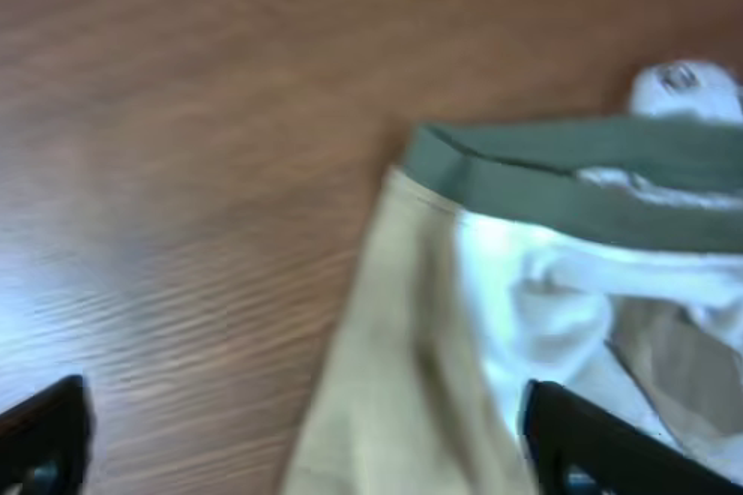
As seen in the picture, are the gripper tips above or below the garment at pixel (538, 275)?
below

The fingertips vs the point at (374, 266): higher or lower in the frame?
lower

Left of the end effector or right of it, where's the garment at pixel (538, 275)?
right

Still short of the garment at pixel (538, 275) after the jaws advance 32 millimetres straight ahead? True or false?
true

